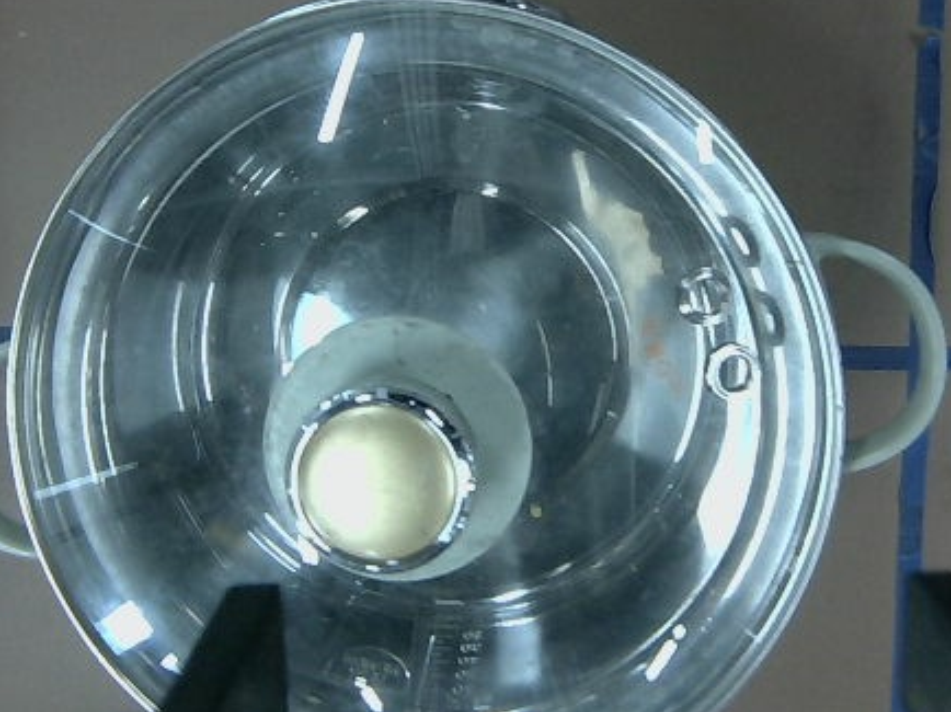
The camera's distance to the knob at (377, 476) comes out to 9 in.
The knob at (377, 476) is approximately 3 in in width.
